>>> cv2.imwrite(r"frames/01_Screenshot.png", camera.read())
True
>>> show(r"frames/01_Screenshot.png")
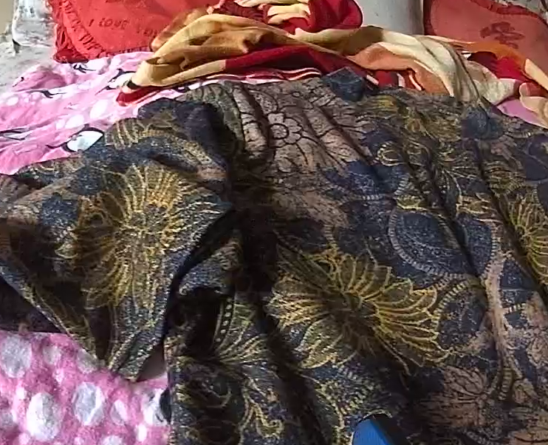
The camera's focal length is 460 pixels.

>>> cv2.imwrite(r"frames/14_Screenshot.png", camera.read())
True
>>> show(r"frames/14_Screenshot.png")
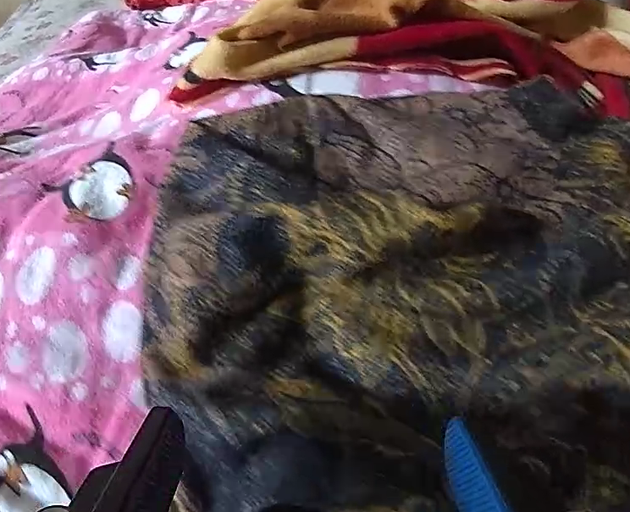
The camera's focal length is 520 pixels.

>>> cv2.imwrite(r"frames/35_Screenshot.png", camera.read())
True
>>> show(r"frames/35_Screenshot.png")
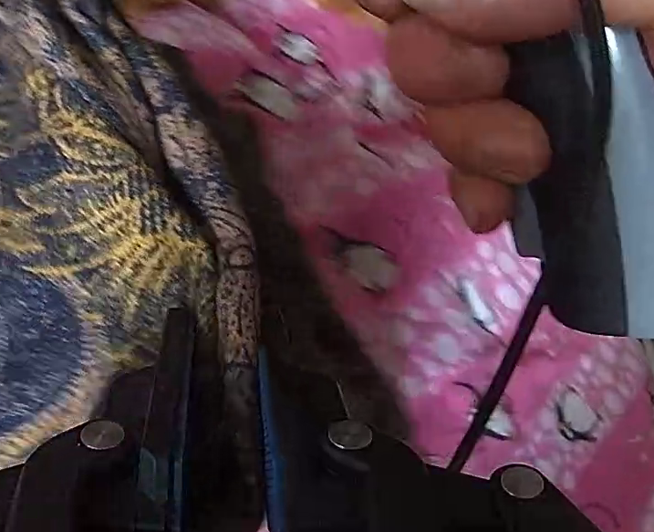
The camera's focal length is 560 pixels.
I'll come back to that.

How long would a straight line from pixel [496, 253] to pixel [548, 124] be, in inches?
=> The distance separating pixel [496, 253] and pixel [548, 124] is roughly 13.7 in.
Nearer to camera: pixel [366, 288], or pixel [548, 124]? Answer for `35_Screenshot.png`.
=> For pixel [366, 288] versus pixel [548, 124], closer to the camera is pixel [548, 124].
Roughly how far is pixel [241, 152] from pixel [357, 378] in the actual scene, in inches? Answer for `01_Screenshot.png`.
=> The distance from pixel [241, 152] to pixel [357, 378] is 6.5 in.
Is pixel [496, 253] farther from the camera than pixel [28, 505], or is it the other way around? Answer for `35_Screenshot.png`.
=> Of the pair pixel [496, 253] and pixel [28, 505], the one farther out is pixel [496, 253].
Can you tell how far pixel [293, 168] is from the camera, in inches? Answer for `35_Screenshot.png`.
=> The camera sees pixel [293, 168] at a depth of 14.6 in.
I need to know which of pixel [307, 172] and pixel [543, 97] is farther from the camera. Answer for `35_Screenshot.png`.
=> Given pixel [307, 172] and pixel [543, 97], the farther one from the lens is pixel [307, 172].
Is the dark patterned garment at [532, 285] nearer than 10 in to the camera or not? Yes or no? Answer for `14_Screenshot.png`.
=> yes
